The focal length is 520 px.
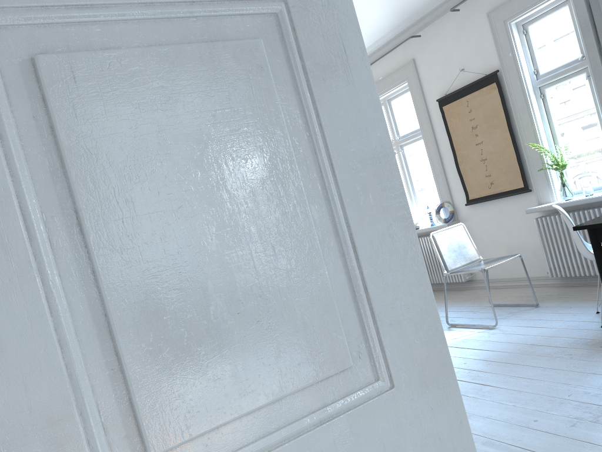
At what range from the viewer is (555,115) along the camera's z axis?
14.8ft

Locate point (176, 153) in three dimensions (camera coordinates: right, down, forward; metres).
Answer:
(-0.16, -0.10, 0.67)

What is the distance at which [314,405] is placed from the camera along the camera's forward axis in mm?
730

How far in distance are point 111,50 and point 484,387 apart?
2.83 metres

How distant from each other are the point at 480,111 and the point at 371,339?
4655mm

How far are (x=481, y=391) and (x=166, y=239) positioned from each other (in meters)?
2.66

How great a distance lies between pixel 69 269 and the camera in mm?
602

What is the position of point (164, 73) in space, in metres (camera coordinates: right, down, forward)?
(-0.18, -0.21, 0.67)

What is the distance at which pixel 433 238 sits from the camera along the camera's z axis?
4.41 meters

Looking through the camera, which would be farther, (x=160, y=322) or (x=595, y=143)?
(x=595, y=143)

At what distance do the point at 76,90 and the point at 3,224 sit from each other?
18 centimetres

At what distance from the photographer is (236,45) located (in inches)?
28.7

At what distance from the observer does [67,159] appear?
608mm

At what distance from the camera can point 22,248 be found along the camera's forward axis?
0.57 m

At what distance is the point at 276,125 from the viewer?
0.74 metres

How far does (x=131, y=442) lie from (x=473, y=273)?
538 cm

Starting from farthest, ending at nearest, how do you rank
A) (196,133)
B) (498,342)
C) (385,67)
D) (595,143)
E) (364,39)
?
(385,67)
(364,39)
(595,143)
(498,342)
(196,133)

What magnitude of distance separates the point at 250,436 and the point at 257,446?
0.05ft

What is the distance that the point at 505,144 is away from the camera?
4.81 meters

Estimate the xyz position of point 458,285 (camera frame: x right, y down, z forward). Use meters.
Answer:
(1.74, 0.55, 5.78)

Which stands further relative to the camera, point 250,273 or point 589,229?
point 589,229

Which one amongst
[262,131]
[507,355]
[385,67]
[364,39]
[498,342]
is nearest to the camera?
[262,131]

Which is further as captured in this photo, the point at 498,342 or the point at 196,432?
the point at 498,342
